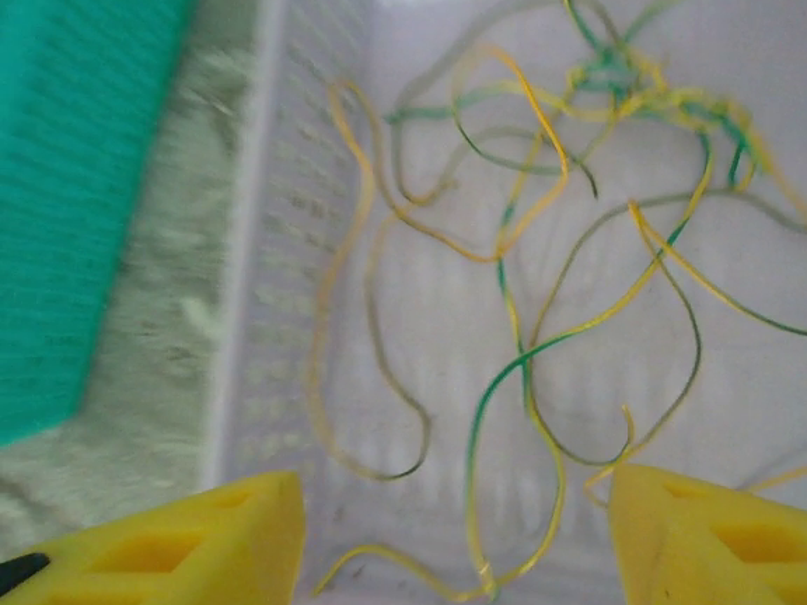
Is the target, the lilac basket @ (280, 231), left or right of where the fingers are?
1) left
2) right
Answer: 1
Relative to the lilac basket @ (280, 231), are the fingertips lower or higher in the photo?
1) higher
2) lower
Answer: 2
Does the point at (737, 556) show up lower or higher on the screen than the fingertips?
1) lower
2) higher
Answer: 1
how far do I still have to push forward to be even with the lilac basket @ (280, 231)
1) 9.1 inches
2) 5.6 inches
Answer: 2
